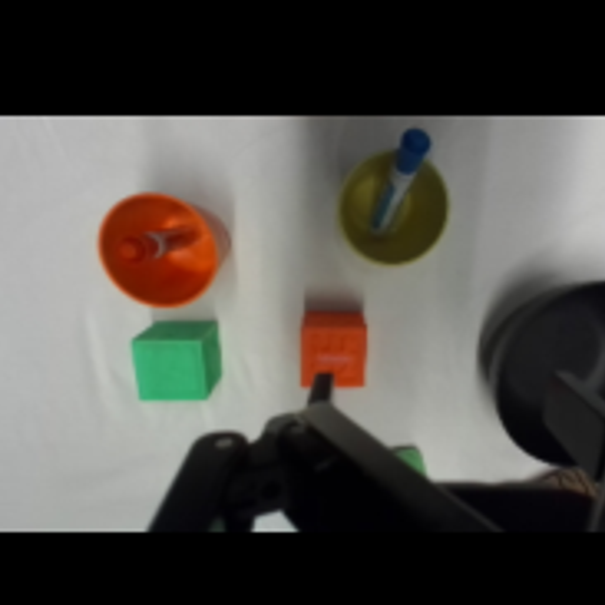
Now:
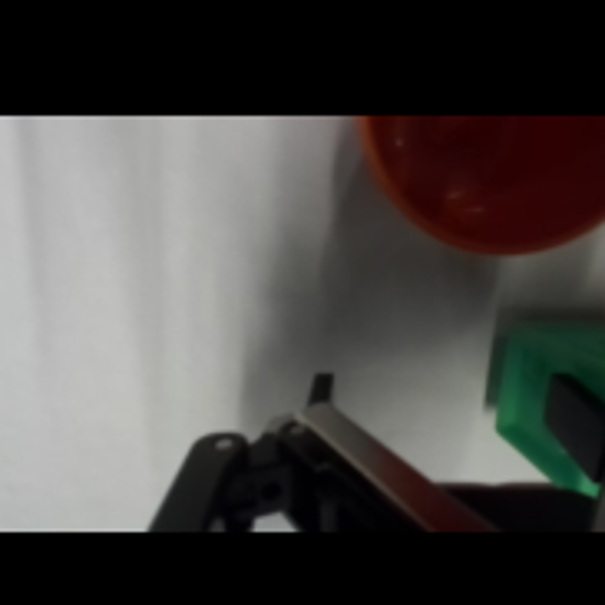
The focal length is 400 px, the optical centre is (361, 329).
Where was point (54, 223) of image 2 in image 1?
[8, 298]
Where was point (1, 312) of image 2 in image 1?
out of view
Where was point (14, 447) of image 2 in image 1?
[0, 417]
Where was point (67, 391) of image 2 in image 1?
[26, 383]
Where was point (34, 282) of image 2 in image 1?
[1, 328]
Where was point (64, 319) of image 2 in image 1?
[19, 345]
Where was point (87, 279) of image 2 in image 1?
[29, 324]
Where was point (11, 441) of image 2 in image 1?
out of view
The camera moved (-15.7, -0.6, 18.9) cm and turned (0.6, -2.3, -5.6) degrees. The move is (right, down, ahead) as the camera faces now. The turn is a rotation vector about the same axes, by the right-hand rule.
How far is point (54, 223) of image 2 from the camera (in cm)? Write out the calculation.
Match in image 1: (8, 298)
Lens distortion: small
With the camera's turn undone = (8, 298) rotated by (-0.6, 2.3, 5.6) degrees = (40, 271)
Disparity in y = 271 - 223 = 48 px
Pixels from centre = 271 - 329 = -58 px
Depth = (focal length · move down - pixels from centre · move ahead) / disparity = (400 · (-0.6) - (-58) · 18.9) / 48 = (-240 - (-1096.2)) / 48 = 856.2 / 48 = 17.8 cm
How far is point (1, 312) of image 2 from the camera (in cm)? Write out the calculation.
Match in image 1: out of view, so can't triangulate
Depth ≈ 18.7 cm
